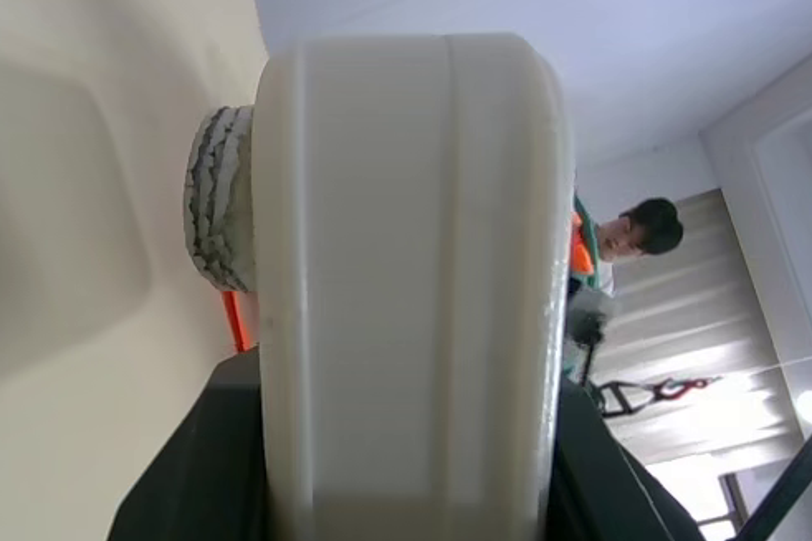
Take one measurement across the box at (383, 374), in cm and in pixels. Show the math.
Actual span: about 2.8 cm
Edges: (262, 374), (558, 374)
Apparent span = 558 - 262 = 296 px
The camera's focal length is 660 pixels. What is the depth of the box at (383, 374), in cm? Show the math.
Depth = focal length * actual span / apparent span = 660 * 2.8 / 296 = 6.2 cm
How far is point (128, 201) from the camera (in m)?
0.26
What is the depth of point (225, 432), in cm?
6.8
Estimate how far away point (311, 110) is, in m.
0.06
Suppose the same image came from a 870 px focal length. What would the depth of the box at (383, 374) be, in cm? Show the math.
Depth = focal length * actual span / apparent span = 870 * 2.8 / 296 = 8.2 cm
